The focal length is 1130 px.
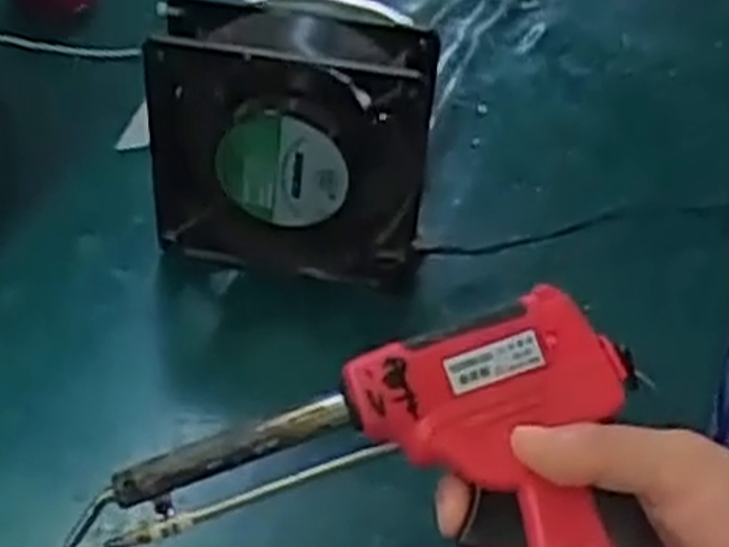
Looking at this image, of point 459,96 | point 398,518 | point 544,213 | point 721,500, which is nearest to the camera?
point 721,500

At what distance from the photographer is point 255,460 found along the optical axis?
384mm

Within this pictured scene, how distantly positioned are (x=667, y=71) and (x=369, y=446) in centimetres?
37.7

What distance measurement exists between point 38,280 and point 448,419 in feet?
0.757

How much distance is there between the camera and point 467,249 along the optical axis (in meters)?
0.541

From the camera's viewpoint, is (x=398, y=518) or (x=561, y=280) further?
(x=561, y=280)

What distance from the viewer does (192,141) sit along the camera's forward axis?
50.1 centimetres

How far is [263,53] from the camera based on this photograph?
1.512ft

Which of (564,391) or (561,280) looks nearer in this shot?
(564,391)

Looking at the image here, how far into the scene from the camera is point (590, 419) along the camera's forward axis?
0.379 meters

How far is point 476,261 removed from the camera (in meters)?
0.544

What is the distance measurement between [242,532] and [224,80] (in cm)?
18.7

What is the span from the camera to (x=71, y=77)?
2.119ft

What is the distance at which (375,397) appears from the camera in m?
0.381

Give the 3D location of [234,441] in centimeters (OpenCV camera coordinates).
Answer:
(-4.4, 5.7, 38.3)

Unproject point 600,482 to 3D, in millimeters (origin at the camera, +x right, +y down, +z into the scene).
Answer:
(75, 67, 364)

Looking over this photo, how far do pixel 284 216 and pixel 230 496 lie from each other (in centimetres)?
16.4

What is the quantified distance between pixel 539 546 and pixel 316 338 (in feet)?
0.654

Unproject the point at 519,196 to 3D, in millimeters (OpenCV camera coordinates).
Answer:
(78, -39, 581)

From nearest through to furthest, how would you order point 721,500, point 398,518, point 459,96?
point 721,500 < point 398,518 < point 459,96

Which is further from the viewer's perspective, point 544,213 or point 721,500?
point 544,213

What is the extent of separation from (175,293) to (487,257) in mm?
151

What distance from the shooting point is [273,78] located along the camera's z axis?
1.570 ft
